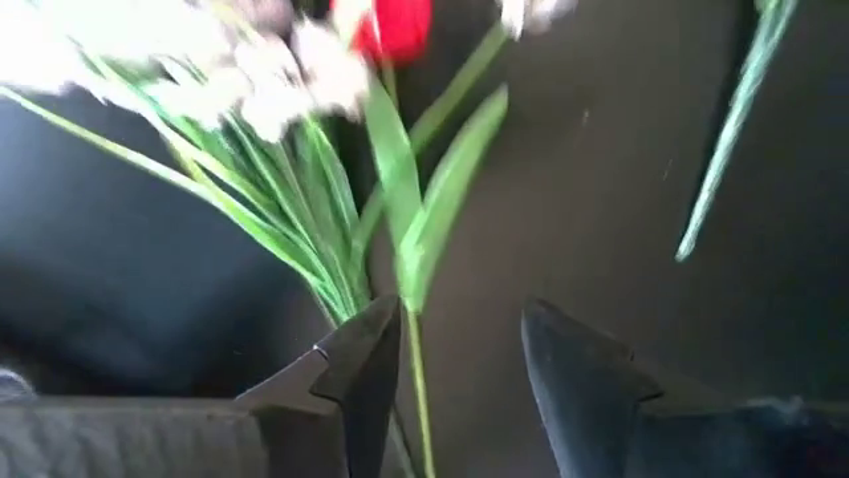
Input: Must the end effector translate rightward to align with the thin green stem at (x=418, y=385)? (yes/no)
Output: No
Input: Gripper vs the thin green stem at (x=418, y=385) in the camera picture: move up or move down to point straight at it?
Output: In the picture, down.
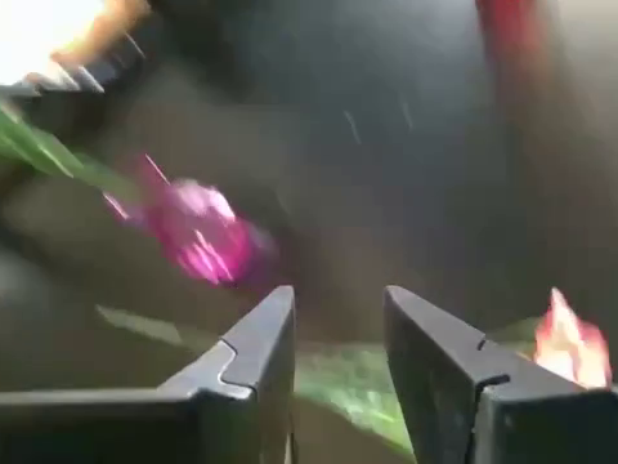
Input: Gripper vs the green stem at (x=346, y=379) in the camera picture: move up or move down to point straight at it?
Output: In the picture, down.
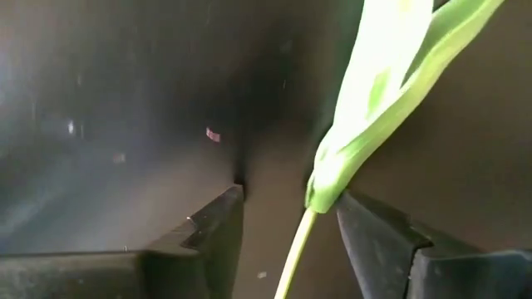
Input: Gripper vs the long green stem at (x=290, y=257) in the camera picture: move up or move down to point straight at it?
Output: In the picture, down.
